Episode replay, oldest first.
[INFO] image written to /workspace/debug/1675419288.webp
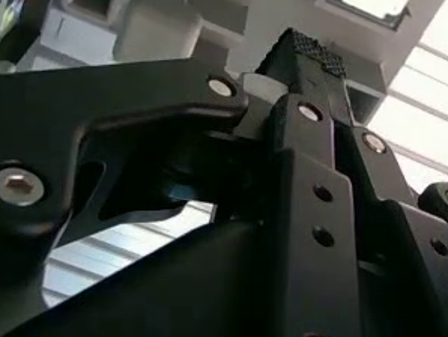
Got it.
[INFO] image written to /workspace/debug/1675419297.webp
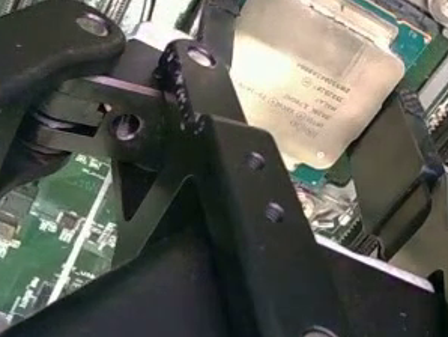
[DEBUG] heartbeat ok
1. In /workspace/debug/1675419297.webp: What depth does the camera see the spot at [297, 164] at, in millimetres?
164
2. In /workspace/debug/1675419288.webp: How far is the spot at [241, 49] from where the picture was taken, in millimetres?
381
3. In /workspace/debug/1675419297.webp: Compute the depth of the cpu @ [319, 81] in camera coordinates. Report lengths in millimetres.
147
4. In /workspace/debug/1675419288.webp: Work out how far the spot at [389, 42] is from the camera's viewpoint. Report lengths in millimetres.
368
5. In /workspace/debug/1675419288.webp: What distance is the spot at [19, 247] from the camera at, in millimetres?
72
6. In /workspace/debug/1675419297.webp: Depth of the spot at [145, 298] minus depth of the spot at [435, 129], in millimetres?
-90
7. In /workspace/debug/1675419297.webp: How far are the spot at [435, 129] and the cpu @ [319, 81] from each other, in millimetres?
39
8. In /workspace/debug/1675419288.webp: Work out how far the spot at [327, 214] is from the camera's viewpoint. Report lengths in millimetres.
91
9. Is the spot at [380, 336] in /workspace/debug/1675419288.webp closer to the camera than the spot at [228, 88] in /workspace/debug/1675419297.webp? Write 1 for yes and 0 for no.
1
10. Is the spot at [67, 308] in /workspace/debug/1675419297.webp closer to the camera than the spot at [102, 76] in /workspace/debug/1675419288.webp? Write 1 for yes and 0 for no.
1
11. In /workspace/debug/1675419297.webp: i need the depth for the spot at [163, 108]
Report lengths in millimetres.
107
